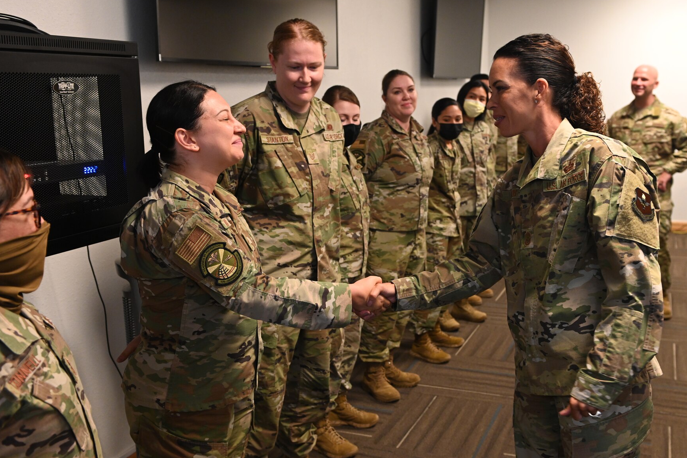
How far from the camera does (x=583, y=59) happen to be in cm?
797

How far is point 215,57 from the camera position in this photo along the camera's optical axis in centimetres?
286

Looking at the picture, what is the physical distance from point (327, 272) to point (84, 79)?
116 cm

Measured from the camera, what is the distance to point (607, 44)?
7864 millimetres

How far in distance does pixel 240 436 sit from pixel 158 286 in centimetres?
48

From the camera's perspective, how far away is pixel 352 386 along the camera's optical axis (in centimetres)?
354

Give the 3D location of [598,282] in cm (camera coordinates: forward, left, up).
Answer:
(155, -62, -13)

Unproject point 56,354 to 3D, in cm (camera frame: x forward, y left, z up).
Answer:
(112, 51, -22)

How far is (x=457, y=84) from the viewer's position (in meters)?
7.12

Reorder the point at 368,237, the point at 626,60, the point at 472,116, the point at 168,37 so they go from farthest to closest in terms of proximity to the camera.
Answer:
the point at 626,60
the point at 472,116
the point at 368,237
the point at 168,37

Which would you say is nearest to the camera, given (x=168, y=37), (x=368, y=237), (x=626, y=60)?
(x=168, y=37)

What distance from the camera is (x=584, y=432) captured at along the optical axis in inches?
60.3

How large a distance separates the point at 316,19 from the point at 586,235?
258 cm

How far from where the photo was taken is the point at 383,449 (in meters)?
2.85

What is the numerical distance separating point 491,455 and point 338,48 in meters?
2.70

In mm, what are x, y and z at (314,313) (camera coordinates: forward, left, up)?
(1654, 76, -218)

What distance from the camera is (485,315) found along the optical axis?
466cm

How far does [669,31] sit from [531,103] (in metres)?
7.08

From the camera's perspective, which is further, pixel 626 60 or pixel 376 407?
pixel 626 60

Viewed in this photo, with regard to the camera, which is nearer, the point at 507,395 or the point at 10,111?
the point at 10,111

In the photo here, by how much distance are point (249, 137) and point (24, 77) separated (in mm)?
918

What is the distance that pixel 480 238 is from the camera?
6.15 feet

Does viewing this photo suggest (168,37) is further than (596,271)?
Yes
